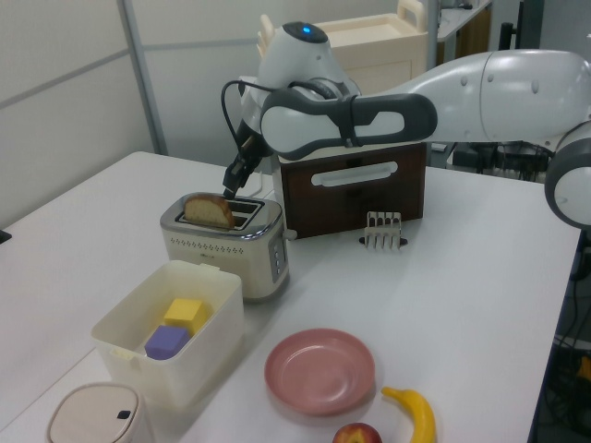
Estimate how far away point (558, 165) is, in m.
0.606
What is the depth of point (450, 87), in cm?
67.7
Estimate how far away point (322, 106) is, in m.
0.738
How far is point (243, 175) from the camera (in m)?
1.012
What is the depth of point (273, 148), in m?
0.797
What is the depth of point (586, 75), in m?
0.621
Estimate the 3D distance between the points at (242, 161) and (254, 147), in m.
0.041
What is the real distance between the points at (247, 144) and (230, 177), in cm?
6.7
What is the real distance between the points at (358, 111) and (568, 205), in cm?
26.9
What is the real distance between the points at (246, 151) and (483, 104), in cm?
43.0
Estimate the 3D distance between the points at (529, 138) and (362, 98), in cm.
20.9
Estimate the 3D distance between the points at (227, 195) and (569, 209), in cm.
61.3
